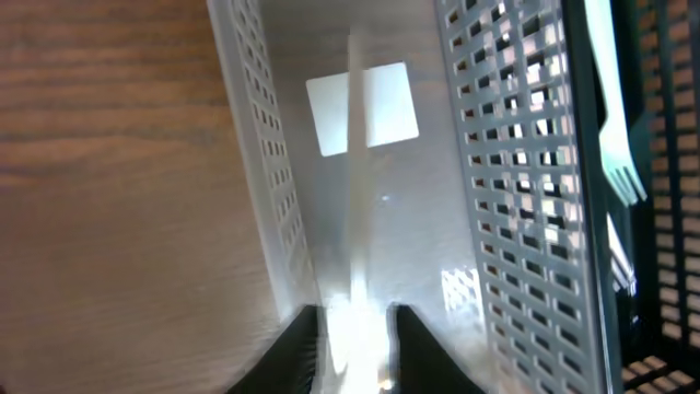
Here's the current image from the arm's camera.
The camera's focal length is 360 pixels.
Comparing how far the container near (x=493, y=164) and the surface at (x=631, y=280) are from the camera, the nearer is the container near (x=493, y=164).
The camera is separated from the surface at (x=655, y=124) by 21 cm.
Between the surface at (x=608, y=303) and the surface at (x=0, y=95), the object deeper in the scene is the surface at (x=0, y=95).
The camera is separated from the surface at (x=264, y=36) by 20 cm.
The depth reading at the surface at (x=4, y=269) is 20 cm.
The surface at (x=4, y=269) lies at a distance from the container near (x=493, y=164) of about 28 cm.
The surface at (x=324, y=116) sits 21 cm from the camera.
